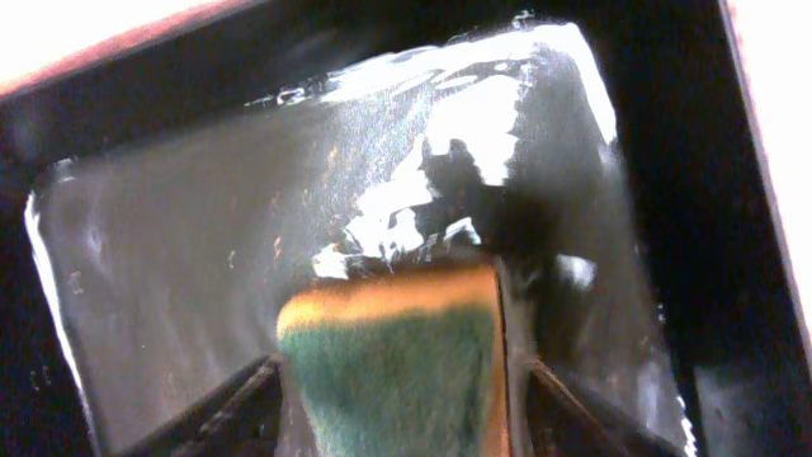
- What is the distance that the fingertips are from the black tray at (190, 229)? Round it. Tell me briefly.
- Estimated at 3 in.
